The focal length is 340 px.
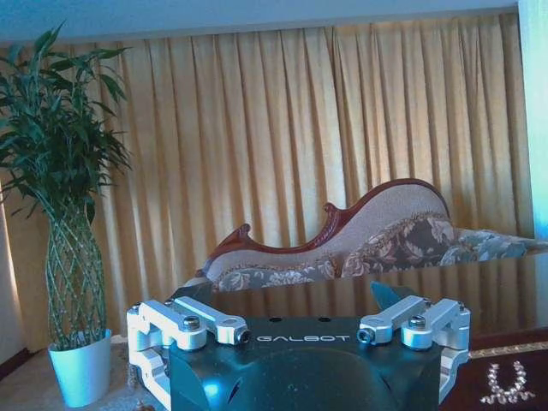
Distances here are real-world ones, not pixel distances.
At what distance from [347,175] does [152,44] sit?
1.827 meters

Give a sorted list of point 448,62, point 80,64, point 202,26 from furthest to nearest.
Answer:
point 448,62 → point 202,26 → point 80,64

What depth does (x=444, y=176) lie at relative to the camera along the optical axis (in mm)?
2844

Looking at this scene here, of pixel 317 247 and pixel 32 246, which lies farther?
pixel 32 246

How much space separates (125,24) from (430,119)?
242.3 cm

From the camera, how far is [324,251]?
216.4 cm

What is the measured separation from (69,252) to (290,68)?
2028 millimetres

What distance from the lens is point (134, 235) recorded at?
263.5cm

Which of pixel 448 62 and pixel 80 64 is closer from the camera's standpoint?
pixel 80 64

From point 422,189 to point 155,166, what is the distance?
196.2cm

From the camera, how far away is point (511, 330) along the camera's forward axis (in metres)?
0.606

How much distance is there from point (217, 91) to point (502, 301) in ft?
7.943

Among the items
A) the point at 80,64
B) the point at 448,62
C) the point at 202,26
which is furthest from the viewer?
the point at 448,62

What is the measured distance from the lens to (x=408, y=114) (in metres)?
2.812

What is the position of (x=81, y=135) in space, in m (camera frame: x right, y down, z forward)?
(-1.018, -0.386, 1.755)

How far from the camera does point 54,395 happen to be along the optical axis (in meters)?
2.035

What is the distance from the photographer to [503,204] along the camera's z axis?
2871 mm

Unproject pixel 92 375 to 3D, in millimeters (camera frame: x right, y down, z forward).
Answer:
(-1054, 951, 1912)

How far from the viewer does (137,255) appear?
2634 millimetres

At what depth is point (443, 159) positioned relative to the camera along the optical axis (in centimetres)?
283.8

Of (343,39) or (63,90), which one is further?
(343,39)

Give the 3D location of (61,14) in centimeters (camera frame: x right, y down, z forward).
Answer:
(-129.9, -117.9, 202.3)

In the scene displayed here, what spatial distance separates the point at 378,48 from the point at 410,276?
239.1 centimetres
